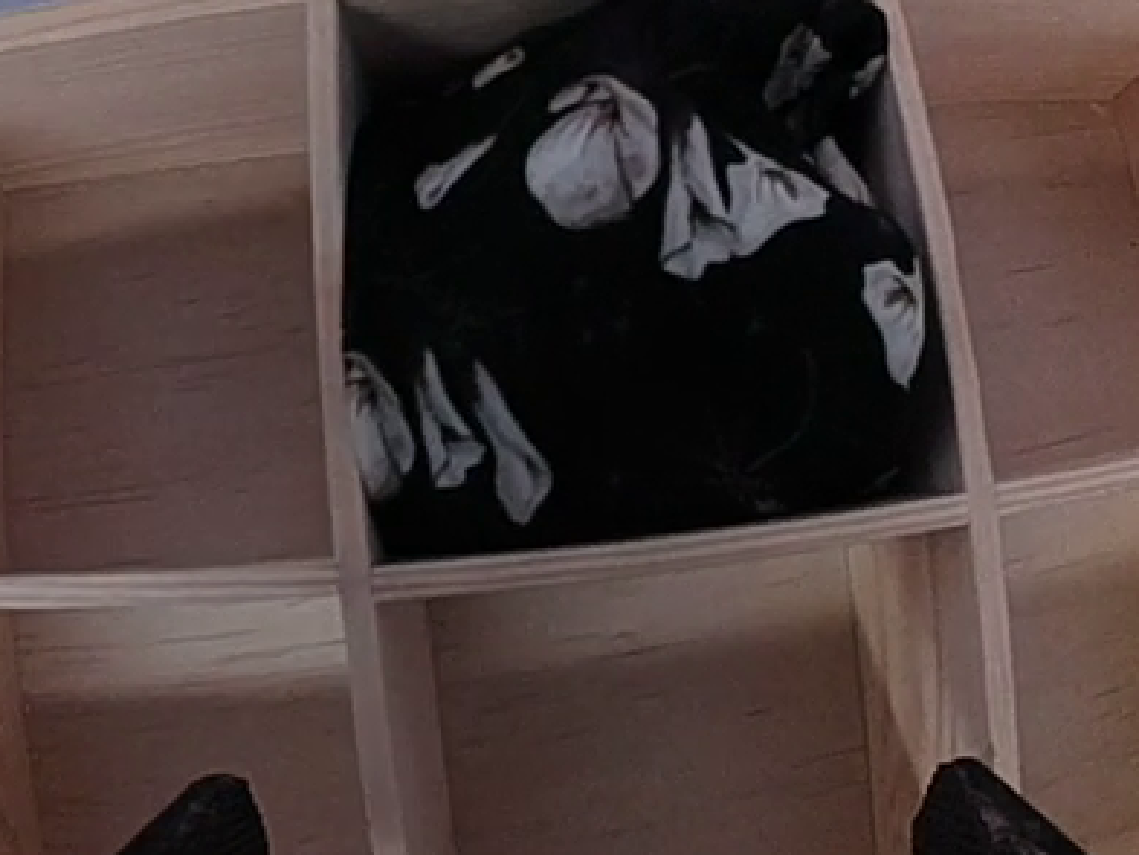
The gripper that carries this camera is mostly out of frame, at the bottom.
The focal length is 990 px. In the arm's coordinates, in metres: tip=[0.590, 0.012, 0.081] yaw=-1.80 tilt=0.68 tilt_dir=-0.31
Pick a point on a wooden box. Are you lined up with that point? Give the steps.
Wooden box: at (586, 781)
Spot straight below the gripper: (566, 721)
Gap right in the picture ≈ 0.003 m
Gap up in the picture ≈ -0.010 m
Picture right, in the arm's axes = (cos(yaw), sin(yaw)) = (cos(-1.80), sin(-1.80)) = (-0.227, -0.974)
Picture up, in the arm's axes = (-sin(yaw), cos(yaw)) = (0.974, -0.227)
Move = gap right · picture right + gap up · picture up = 0.003 · (-0.227, -0.974) + (-0.010) · (0.974, -0.227) = (-0.010, -0.001) m
New position = tip + move = (0.590, 0.012) + (-0.010, -0.001) = (0.580, 0.011) m
Length of the move = √((-0.010)² + (-0.001)²) = 0.010 m
Lined up (within 0.02 m)? 0.010 < 0.02, so yes
